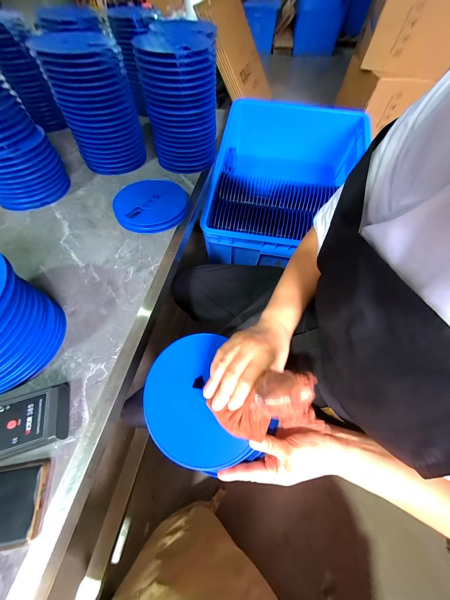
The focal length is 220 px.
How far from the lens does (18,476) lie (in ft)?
0.870

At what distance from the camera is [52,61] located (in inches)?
16.63

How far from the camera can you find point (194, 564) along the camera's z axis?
0.379 m

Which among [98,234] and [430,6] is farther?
[430,6]

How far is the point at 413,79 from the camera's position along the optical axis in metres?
1.160

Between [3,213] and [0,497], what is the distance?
0.582 metres

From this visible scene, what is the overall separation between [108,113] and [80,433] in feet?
2.192

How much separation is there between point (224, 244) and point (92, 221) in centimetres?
34.7

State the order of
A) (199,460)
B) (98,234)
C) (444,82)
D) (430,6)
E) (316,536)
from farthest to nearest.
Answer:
(430,6) → (316,536) → (98,234) → (199,460) → (444,82)

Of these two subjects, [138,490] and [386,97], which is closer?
[138,490]

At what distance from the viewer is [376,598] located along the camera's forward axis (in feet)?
1.690

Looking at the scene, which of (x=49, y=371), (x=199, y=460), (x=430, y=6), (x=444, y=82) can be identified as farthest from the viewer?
(x=430, y=6)

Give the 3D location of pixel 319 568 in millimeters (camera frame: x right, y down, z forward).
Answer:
(236, 669, 539)

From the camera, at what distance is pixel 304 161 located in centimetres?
87.3

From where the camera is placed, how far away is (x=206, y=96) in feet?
1.647

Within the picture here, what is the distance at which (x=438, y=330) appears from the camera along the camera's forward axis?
172mm

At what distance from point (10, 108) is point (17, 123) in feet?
0.092

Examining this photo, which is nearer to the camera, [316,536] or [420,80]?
[316,536]

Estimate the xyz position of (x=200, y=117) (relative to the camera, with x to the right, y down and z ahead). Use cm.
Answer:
(-6.0, -44.3, 52.5)

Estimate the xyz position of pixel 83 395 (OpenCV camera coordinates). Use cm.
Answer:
(-21.2, 14.3, 32.6)

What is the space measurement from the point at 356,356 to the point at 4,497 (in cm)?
44.3

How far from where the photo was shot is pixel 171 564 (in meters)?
0.381

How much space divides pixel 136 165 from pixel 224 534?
94.7 cm
